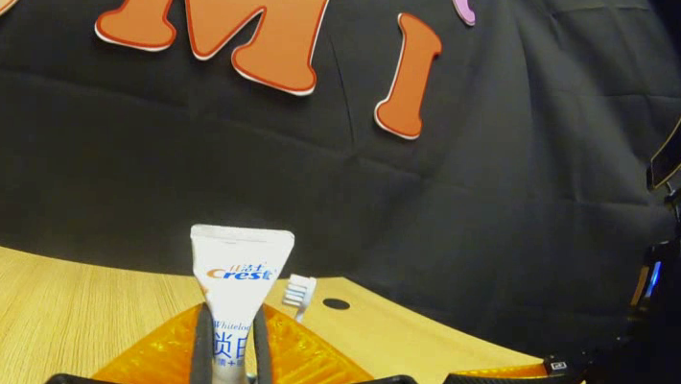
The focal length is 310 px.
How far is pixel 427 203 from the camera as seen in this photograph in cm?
84.7

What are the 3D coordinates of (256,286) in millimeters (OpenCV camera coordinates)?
(-34, 48, 126)

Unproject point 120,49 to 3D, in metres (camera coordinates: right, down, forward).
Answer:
(-0.293, -0.234, 0.305)

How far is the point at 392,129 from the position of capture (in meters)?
0.680

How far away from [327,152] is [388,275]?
1.539ft

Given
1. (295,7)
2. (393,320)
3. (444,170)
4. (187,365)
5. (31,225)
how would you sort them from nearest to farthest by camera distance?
1. (187,365)
2. (31,225)
3. (295,7)
4. (393,320)
5. (444,170)

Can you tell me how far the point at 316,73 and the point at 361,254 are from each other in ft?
1.591

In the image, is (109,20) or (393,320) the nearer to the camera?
(109,20)

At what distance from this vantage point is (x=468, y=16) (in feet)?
2.535

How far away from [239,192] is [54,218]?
1.064 feet

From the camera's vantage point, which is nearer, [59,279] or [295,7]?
[59,279]

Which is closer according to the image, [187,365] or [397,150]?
[187,365]

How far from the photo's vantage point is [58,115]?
0.280 metres

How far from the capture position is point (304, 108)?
52.9 cm

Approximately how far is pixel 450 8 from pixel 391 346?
37.93 inches

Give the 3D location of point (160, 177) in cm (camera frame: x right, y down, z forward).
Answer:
(-27.4, -2.4, 41.2)

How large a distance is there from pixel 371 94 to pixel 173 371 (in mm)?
628

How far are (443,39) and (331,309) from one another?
0.801m

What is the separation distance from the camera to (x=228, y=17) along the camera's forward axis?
385mm

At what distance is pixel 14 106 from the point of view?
227 mm

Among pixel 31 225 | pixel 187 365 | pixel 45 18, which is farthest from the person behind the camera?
pixel 31 225

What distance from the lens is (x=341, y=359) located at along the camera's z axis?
97mm

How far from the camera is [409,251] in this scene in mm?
866
